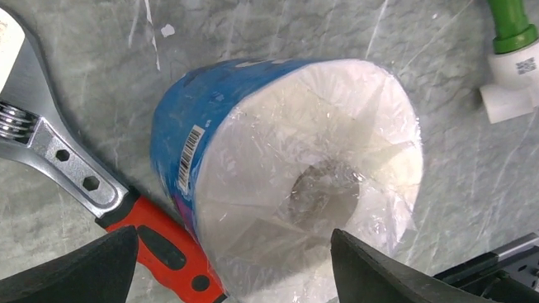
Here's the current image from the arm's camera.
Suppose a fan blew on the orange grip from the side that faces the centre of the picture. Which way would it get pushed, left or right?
left

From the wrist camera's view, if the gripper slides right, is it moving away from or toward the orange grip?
away from

